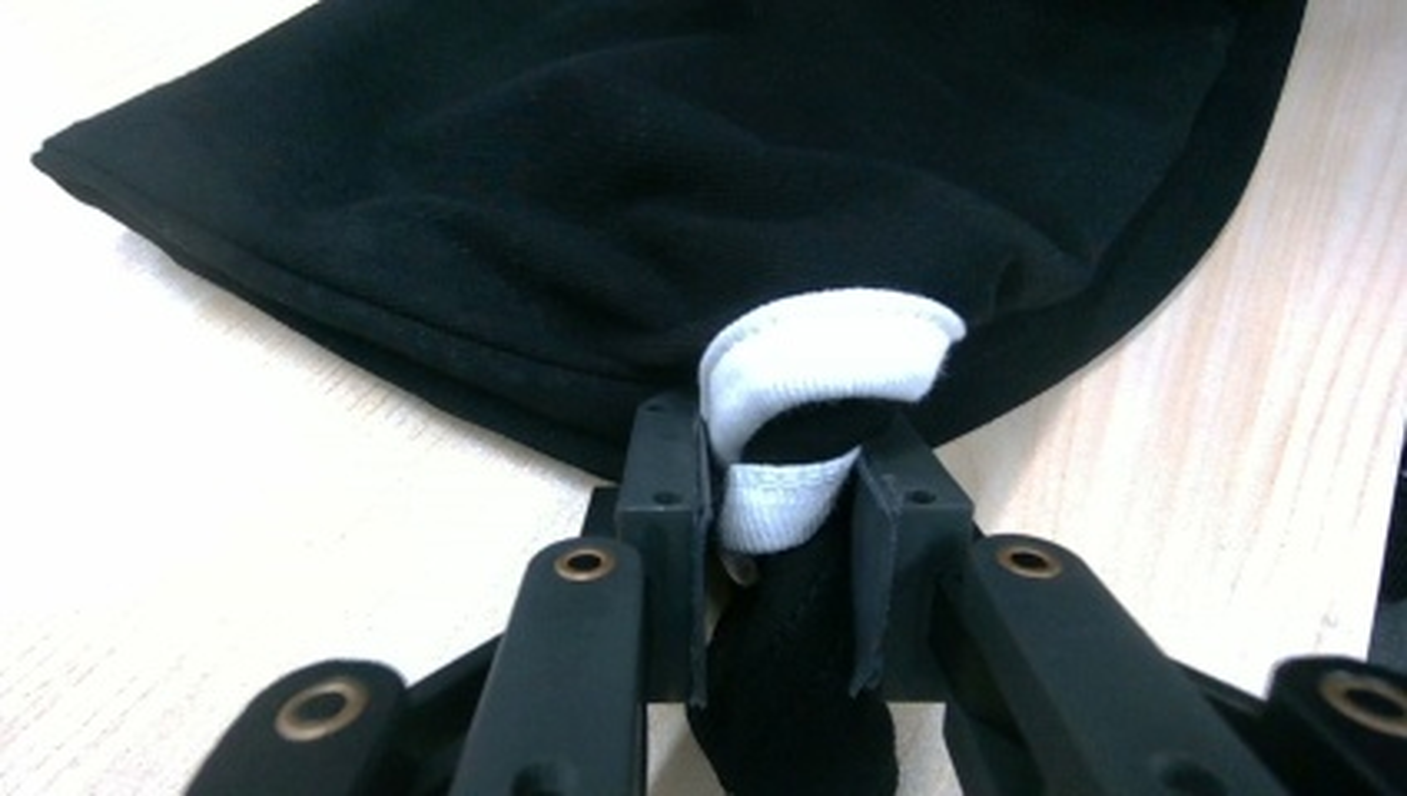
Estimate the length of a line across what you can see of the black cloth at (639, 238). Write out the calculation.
True size ≈ 20.6 cm
Opposite edges: (154, 238), (1209, 238)
Apparent size = 1209 − 154 = 1055 px
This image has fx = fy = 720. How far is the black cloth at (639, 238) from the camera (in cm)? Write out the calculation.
Distance = focal length × true size / apparent size = 720 × 20.6 / 1055 = 14.1 cm
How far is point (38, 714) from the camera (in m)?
0.099
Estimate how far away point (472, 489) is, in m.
0.098
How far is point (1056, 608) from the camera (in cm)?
6.3
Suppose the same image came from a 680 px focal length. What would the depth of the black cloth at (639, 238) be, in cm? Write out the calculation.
Distance = focal length × true size / apparent size = 680 × 20.6 / 1055 = 13.3 cm
